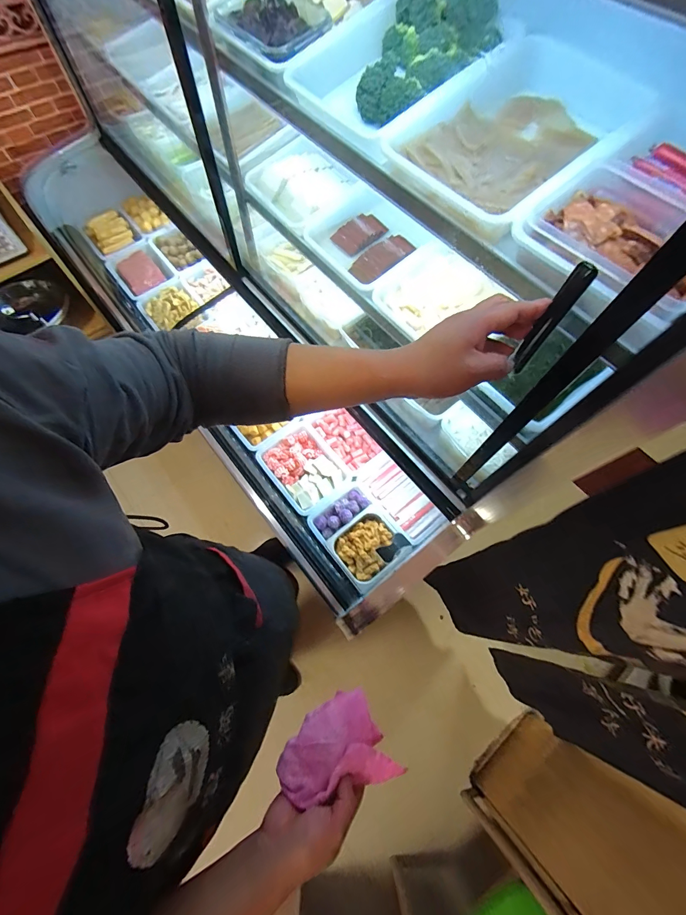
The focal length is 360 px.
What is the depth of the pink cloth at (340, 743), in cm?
46.7
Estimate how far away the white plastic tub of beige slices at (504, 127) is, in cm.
45.5
